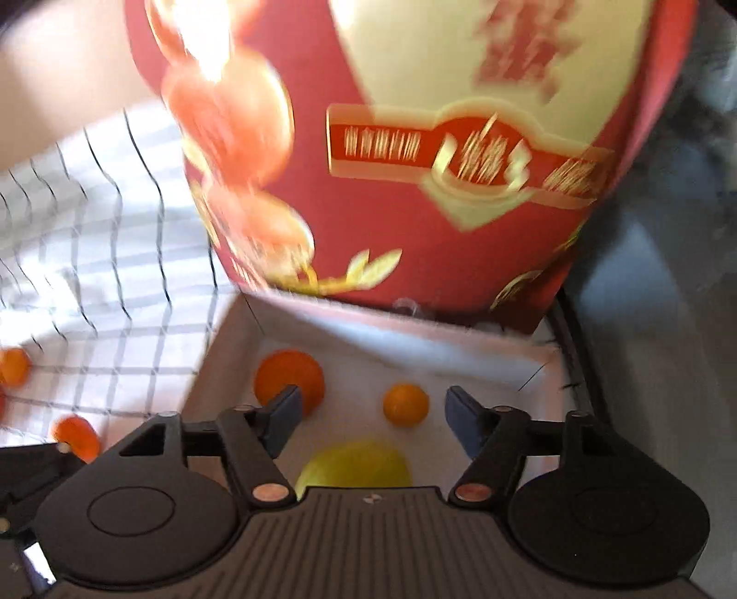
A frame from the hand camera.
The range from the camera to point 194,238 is 26.3cm.
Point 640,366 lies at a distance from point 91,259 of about 42.4cm.
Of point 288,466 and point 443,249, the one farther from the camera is point 288,466.
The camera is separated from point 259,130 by 12.5cm.
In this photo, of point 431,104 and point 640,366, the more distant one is point 640,366.
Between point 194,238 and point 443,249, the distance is 21.5cm.
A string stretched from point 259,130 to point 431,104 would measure 7.1cm.
